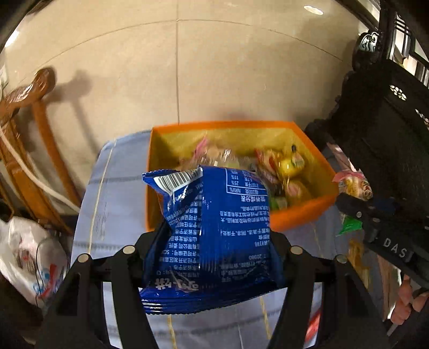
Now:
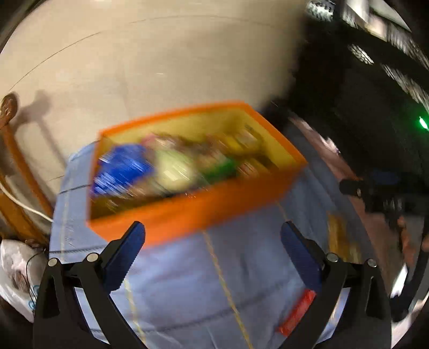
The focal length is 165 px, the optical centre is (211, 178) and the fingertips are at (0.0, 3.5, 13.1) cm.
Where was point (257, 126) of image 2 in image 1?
[304, 148]
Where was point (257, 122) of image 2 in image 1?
[305, 144]
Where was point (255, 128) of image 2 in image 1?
[302, 150]
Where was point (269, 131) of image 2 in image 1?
[315, 155]
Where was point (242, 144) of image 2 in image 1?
[290, 164]
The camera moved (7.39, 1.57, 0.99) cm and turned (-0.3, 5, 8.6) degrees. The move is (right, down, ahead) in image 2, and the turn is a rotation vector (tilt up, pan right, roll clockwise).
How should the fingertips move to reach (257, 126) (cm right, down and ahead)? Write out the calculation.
Same point in image 1: (304, 148)
Lens distortion: too large to triangulate
Depth by eye ≈ 33.0 cm
Right of the camera ≈ 9.8 cm
Down from the camera ≈ -11.0 cm
Offset = (right, down, depth) − fingertips = (9.8, -11.0, 33.0) − (0.0, 3.5, 13.1) = (9.8, -14.5, 19.9) cm
Between the fingers? no
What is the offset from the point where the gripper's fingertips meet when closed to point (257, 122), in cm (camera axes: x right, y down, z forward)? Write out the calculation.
Same point in image 1: (305, 144)
Lens distortion: too large to triangulate
Depth by eye ≈ 32.6 cm
Right of the camera ≈ 9.9 cm
Down from the camera ≈ -11.9 cm
Offset = (right, down, depth) − fingertips = (9.9, -11.9, 32.6) − (0.0, 3.5, 13.1) = (9.9, -15.4, 19.5) cm
Between the fingers? no
